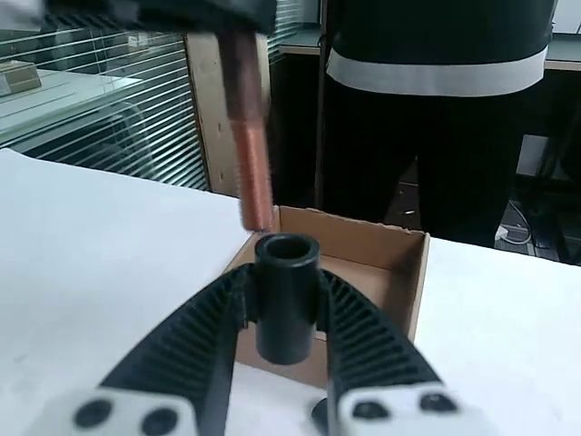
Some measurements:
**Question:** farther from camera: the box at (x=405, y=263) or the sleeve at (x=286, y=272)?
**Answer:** the box

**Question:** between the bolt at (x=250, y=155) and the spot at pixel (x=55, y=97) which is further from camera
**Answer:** the spot at pixel (x=55, y=97)

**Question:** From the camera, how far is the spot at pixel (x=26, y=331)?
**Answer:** around 347 millimetres

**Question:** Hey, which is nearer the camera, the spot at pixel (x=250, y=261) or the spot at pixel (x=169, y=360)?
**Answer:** the spot at pixel (x=169, y=360)

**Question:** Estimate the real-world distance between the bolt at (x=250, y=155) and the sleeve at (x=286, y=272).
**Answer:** around 37 millimetres

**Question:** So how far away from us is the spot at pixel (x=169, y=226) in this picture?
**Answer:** around 486 millimetres

